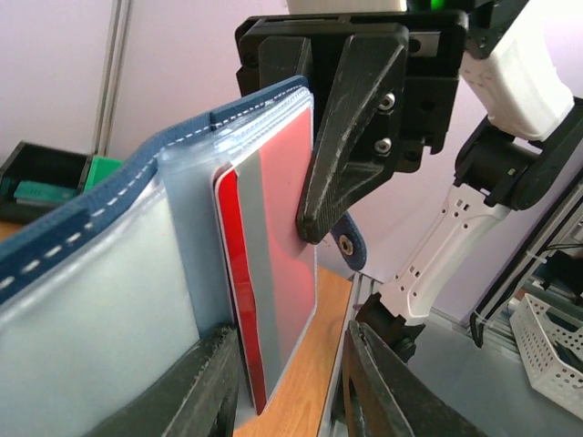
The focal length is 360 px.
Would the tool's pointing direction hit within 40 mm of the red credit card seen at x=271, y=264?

Yes

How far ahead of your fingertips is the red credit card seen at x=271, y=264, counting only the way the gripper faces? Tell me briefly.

About 11 mm.

